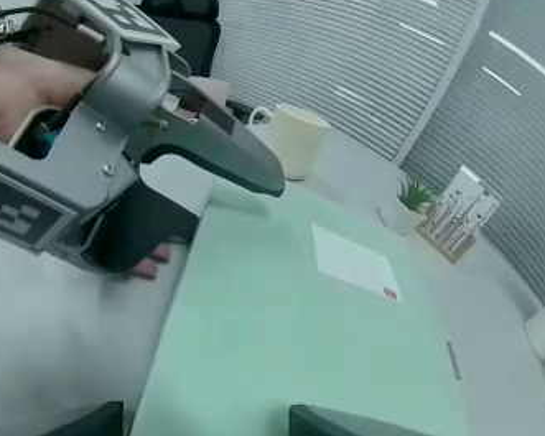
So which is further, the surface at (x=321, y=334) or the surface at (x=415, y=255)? the surface at (x=415, y=255)
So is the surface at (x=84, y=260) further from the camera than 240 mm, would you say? no
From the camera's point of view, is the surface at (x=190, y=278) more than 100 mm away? yes
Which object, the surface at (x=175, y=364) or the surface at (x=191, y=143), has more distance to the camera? the surface at (x=191, y=143)
